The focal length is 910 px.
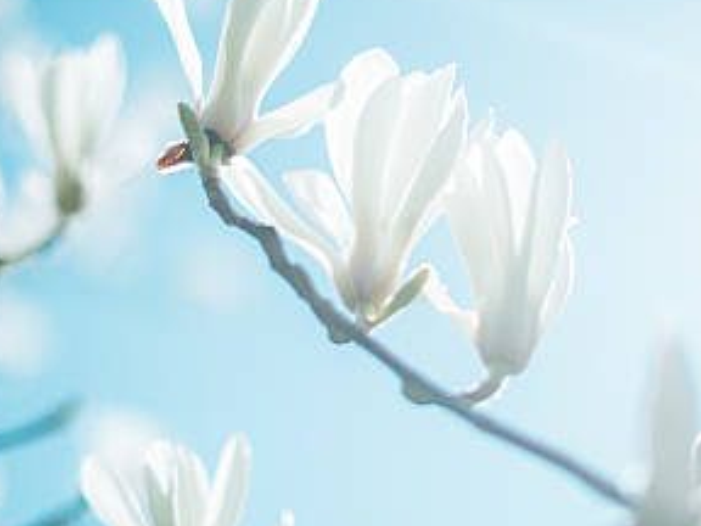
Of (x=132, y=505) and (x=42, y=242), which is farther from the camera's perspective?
(x=42, y=242)

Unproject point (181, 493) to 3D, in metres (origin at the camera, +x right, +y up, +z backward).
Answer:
(-0.07, -0.10, -0.40)

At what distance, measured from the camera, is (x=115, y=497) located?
0.41m

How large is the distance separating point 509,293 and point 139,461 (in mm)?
190

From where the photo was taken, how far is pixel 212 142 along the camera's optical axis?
0.37 m

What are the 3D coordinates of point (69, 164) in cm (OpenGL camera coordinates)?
(-15, 5, -51)

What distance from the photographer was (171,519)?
1.30 feet

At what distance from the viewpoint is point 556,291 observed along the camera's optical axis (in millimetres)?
341

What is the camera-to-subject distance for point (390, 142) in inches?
13.2

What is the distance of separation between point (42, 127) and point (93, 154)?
30 mm

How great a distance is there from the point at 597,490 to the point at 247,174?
0.17 metres

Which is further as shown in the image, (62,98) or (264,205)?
(62,98)

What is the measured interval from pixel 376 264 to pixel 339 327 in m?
0.03

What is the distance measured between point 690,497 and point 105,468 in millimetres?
249

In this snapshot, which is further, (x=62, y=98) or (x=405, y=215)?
(x=62, y=98)

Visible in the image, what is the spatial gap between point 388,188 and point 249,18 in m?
0.09

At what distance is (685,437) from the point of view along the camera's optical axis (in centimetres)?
29

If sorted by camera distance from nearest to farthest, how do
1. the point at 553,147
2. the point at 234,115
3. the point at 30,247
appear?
the point at 553,147 → the point at 234,115 → the point at 30,247

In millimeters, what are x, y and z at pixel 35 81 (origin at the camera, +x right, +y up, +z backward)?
(-171, 99, -511)

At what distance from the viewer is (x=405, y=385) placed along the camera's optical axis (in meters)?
0.34

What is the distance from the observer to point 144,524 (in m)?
0.41

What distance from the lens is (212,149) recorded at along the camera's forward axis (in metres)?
0.36

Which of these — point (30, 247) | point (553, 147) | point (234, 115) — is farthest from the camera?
point (30, 247)
